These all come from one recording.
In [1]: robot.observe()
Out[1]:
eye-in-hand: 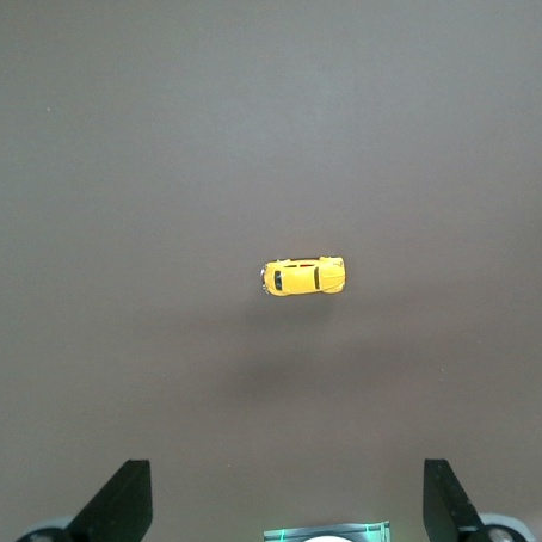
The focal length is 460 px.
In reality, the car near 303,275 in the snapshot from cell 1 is 4.5 centimeters wide.
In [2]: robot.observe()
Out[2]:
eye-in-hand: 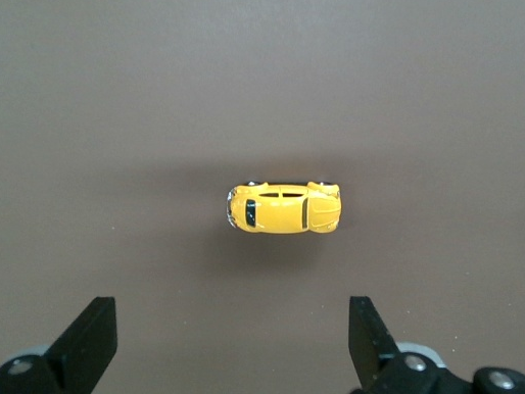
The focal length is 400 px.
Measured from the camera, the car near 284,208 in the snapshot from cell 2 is 36.0 centimeters away.
